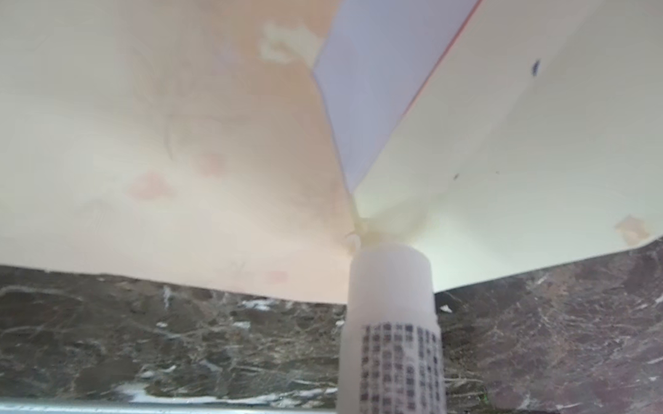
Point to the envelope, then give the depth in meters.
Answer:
[86, 75], 0.082 meters

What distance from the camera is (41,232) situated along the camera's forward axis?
10.9cm

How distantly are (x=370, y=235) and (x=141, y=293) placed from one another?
0.228ft

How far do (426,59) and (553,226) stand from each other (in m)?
0.082

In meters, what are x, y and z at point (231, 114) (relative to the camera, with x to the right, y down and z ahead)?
(-0.020, -0.019, 0.091)

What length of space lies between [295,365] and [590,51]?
0.151 meters

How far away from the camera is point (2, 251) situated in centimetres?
11.3

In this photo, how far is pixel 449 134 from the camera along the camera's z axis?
0.102 meters

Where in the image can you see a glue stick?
[393, 350]

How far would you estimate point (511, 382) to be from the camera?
0.776ft

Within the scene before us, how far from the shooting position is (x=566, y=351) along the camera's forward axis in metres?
0.216

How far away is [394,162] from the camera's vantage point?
106 millimetres

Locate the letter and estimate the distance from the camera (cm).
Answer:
(386, 63), 8.6 cm

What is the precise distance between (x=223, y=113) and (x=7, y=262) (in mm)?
70

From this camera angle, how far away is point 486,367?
0.702ft

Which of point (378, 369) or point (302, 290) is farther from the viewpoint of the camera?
point (302, 290)

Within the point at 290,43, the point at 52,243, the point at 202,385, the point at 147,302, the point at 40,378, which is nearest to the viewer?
the point at 290,43

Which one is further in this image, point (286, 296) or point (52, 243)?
point (286, 296)

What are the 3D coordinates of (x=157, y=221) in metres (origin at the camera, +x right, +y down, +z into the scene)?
(-0.042, 0.003, 0.111)

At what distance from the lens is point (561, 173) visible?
0.117m
